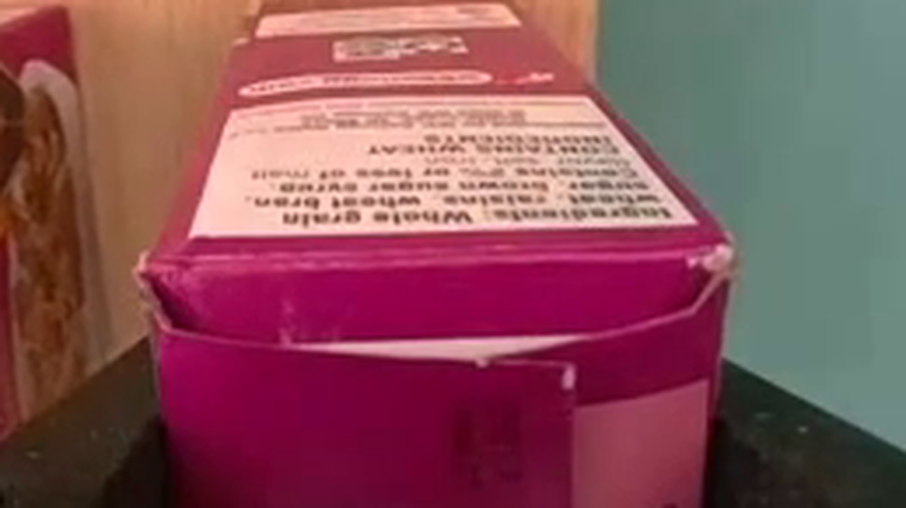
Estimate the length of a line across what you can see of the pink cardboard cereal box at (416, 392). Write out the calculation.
Physical span ≈ 3.9 cm
Edges: (162, 392), (711, 392)
Span in the image = 711 - 162 = 549 px
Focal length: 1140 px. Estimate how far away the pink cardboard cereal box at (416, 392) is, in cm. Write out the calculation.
Distance = focal length · physical span / span in the image = 1140 · 3.9 / 549 = 8.1 cm
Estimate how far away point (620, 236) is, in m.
0.078
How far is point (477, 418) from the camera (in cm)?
7.7
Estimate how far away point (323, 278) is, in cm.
7.7
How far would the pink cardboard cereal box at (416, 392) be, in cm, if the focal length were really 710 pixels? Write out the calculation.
Distance = focal length · physical span / span in the image = 710 · 3.9 / 549 = 5.0 cm
